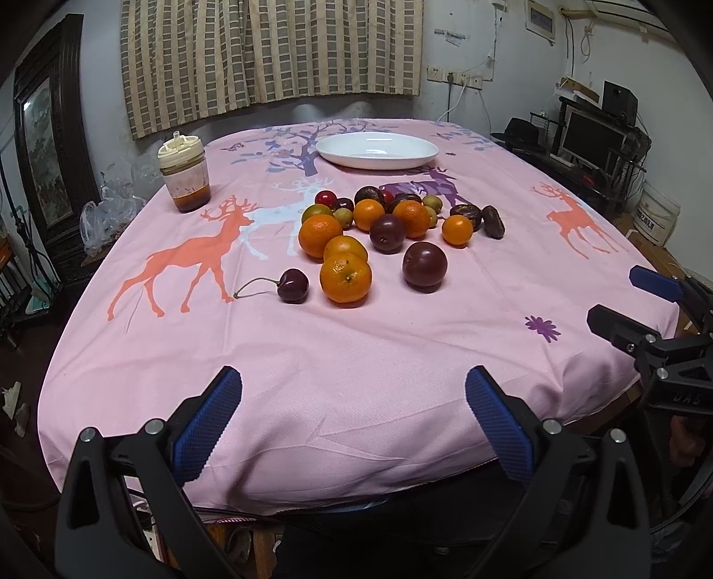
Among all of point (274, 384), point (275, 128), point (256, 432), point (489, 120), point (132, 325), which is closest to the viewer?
point (256, 432)

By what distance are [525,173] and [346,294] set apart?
547 millimetres

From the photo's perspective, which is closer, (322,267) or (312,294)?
(322,267)

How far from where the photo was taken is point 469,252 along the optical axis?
28.4 centimetres

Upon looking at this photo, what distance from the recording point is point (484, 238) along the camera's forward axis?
31.0cm

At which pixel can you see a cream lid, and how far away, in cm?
[180, 151], 31.4 cm

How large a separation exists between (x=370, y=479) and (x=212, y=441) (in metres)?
0.113

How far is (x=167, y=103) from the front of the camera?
799 mm

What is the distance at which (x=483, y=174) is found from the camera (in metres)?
0.473

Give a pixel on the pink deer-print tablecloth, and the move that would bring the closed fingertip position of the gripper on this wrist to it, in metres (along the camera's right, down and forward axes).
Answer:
(357, 356), offset (0.003, 0.007, 0.046)

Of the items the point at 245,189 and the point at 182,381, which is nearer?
the point at 182,381

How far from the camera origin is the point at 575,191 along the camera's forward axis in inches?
32.36

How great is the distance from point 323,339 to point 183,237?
0.892 ft

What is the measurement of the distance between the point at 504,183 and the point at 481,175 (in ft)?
0.160

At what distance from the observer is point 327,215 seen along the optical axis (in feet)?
0.879

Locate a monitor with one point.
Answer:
[593,138]

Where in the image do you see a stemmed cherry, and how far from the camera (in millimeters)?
[293, 285], 226 millimeters

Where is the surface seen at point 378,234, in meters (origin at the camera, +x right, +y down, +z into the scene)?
(0.026, -0.059, 0.273)

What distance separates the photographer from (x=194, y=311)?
22.9 cm

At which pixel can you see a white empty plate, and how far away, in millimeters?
(377, 150), 560 millimeters

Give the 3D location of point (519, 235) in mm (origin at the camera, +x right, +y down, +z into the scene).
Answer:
(224, -77, 314)

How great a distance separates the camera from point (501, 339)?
18.3 centimetres
